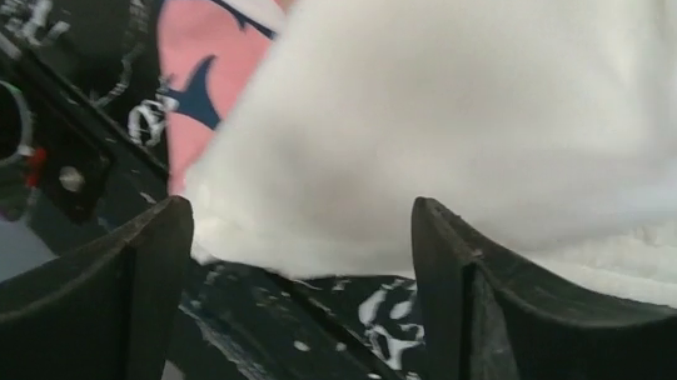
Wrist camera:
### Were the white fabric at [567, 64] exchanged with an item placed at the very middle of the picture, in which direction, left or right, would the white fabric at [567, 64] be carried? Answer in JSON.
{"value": "left"}

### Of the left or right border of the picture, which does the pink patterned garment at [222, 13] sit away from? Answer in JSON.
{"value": "right"}

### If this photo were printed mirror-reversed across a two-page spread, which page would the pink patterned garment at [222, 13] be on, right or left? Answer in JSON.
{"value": "right"}

